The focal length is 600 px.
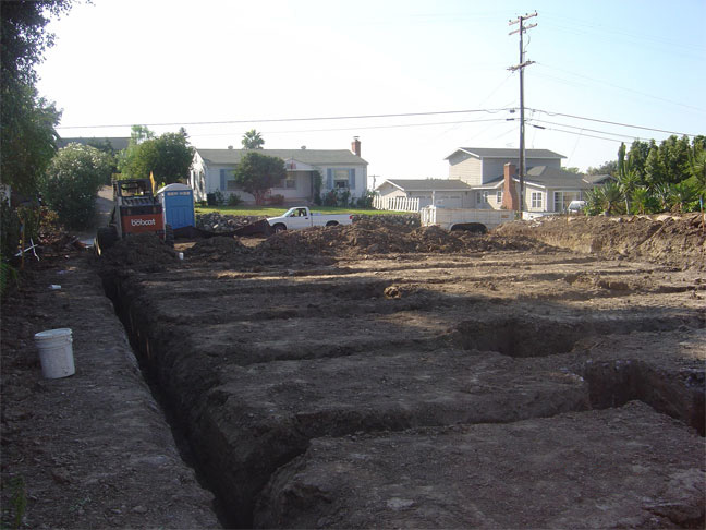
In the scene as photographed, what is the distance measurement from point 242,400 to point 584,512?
3.40 meters

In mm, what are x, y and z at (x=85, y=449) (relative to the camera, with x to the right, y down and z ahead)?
(-2298, 1586, 5137)

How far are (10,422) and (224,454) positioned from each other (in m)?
2.06

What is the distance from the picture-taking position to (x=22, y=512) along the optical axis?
369cm

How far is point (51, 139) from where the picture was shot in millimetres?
15789

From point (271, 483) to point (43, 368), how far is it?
3.73m

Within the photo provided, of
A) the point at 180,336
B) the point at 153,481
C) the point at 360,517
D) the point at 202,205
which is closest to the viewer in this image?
the point at 360,517

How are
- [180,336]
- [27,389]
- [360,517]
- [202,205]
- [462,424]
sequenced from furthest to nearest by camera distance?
[202,205] → [180,336] → [27,389] → [462,424] → [360,517]

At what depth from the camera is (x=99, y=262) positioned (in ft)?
63.0

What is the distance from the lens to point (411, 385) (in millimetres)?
6402

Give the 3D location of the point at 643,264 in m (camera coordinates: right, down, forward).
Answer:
(8.00, -0.02, 16.47)

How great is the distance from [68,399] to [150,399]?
33.4 inches

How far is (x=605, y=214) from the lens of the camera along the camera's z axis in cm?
2380

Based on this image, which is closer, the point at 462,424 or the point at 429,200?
the point at 462,424

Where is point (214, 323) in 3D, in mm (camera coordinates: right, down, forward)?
(-2309, 969, 9938)

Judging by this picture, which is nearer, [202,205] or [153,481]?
[153,481]

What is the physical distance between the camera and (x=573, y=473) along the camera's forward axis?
4340 millimetres

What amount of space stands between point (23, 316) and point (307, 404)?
22.7 feet

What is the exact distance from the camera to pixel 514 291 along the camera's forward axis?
39.6 ft

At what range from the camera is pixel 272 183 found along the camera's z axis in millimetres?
44281

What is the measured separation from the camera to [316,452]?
4840mm

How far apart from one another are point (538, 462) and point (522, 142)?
3135 cm

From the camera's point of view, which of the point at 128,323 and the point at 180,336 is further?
the point at 128,323
